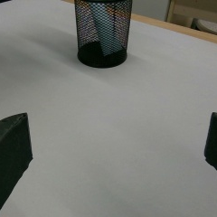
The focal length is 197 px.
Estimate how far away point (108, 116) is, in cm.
22.9
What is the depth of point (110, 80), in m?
0.28
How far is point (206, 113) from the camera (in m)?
0.23
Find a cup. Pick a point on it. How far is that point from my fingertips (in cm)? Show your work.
Where the fingertips would meet: at (116, 119), depth ≈ 11.2 cm
Cup: at (85, 27), depth ≈ 26.9 cm
Forward = object depth − fingertip depth = 26.9 − 11.2 = 15.7 cm
Right of the fingertips ≈ -3.0 cm
Down from the fingertips ≈ -11.7 cm
Distance = √(forward² + right² + down²) = √(15.7² + (-3.0)² + (-11.7)²) = 19.8 cm
